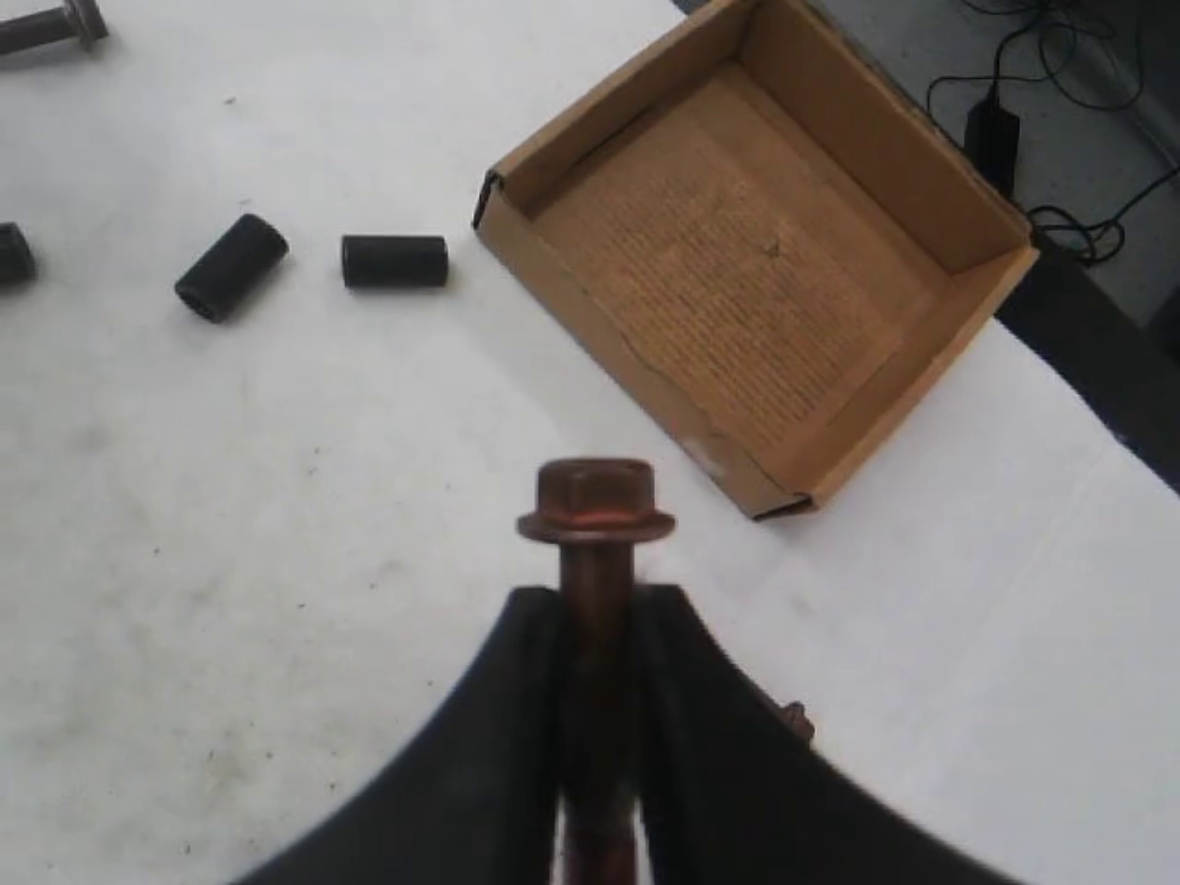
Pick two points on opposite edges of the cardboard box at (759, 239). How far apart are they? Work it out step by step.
True span ≈ 15.5 cm
Edge pixels: (601, 81), (919, 399)
Span in the image = sqrt((919 - 601)^2 + (399 - 81)^2) = 450 px
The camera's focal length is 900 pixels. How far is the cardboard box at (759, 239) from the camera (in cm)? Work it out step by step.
Distance = focal length * true span / span in the image = 900 * 15.5 / 450 = 31.0 cm
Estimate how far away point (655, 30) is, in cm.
38.0
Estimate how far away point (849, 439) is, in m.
0.308
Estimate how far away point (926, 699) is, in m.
0.322
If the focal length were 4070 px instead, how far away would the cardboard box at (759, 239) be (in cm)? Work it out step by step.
Distance = focal length * true span / span in the image = 4070 * 15.5 / 450 = 140.2 cm
